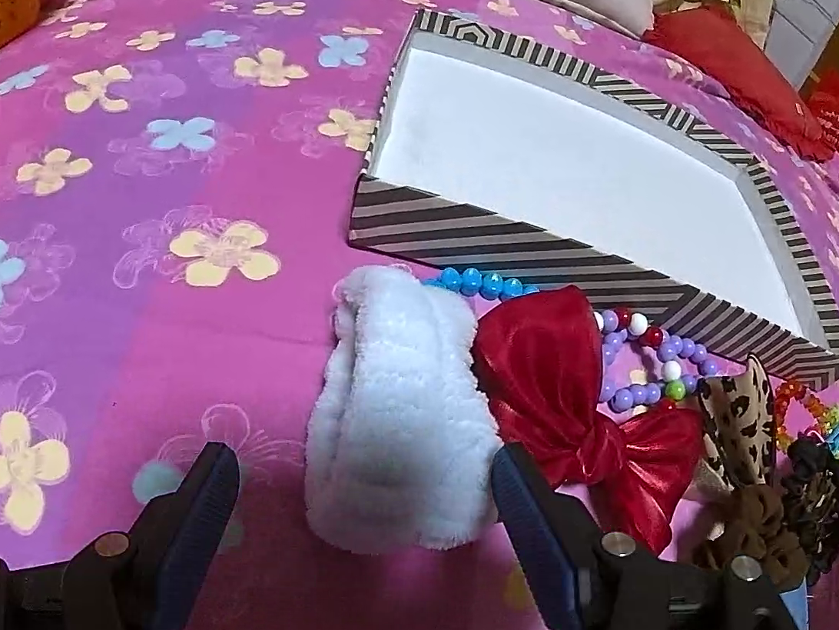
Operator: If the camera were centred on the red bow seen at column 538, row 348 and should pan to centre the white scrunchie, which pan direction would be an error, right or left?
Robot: Right
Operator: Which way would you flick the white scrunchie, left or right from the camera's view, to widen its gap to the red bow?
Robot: Left
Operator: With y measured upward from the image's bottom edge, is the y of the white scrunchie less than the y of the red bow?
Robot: Yes
